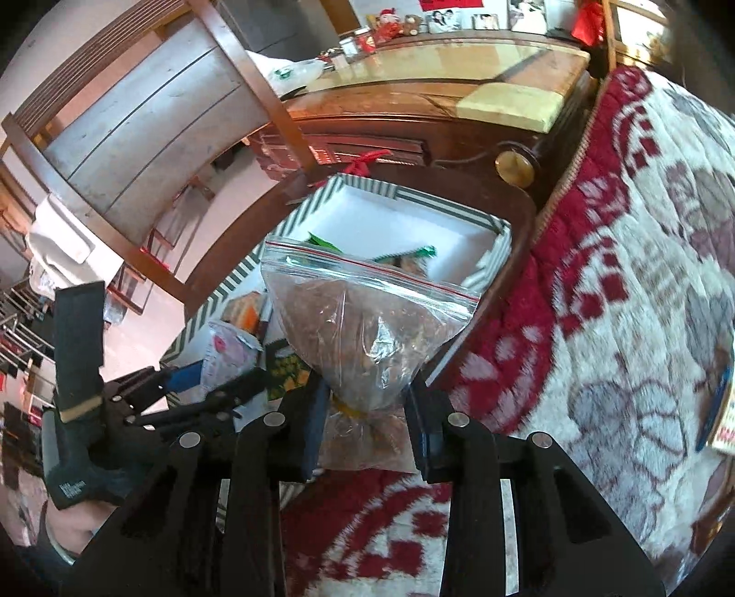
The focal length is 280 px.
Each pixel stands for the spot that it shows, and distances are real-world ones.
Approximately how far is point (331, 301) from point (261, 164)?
5.203 ft

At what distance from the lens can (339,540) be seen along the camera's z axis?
159 mm

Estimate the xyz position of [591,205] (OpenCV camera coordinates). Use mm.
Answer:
(251, -105, 225)

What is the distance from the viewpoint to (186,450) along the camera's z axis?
60mm

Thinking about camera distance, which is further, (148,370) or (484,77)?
(484,77)

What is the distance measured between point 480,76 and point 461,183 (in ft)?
1.37

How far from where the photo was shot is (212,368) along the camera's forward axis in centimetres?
19.5

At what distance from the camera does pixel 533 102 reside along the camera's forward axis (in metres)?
0.33

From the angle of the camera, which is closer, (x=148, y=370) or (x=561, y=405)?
(x=561, y=405)

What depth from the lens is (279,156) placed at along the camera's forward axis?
115.1 centimetres

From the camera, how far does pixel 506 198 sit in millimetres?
256

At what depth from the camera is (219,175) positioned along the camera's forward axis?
200.2 cm

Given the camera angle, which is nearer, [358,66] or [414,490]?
[414,490]

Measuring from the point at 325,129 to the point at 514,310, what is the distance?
785 mm

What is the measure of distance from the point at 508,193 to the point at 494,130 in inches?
9.47

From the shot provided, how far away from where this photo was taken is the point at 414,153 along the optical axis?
59.6 cm

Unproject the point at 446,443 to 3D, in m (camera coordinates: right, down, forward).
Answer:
(0.023, 0.040, 0.071)
